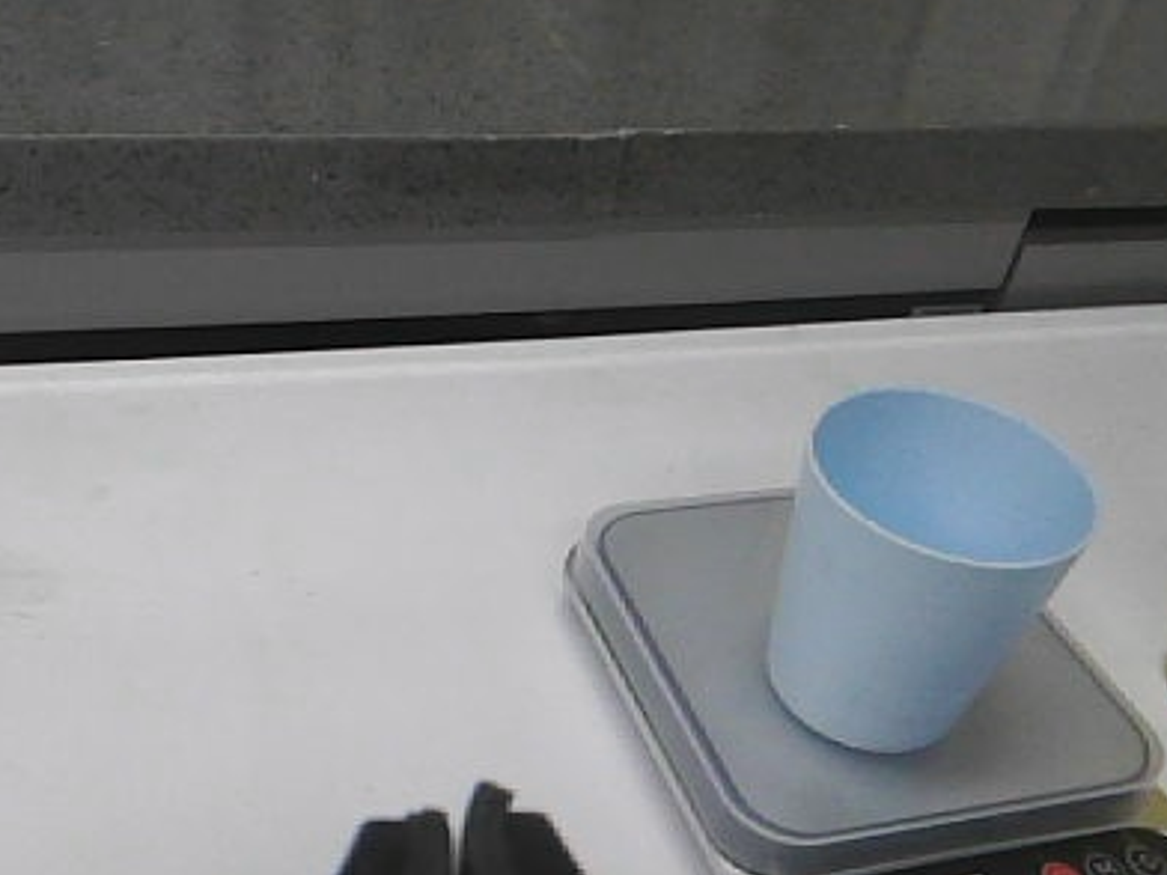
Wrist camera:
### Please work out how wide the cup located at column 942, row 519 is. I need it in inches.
2.6 in wide.

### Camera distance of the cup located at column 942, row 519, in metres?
About 0.421 m.

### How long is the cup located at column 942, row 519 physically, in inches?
around 4.0 in

